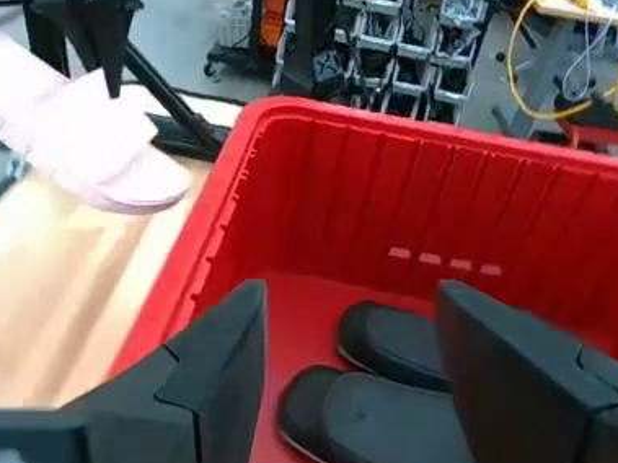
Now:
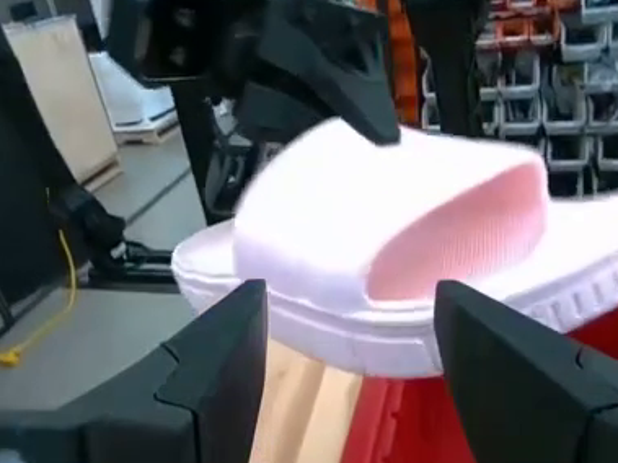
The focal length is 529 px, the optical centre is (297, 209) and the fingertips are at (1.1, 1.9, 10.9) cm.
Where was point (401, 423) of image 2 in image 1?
[215, 266]
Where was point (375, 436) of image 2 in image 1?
[188, 277]
